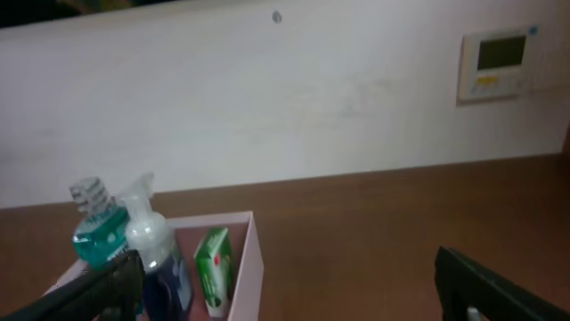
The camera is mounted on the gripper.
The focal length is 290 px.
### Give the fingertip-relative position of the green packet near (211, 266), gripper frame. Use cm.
left: 7.7 cm; down: 16.1 cm; forward: 16.1 cm

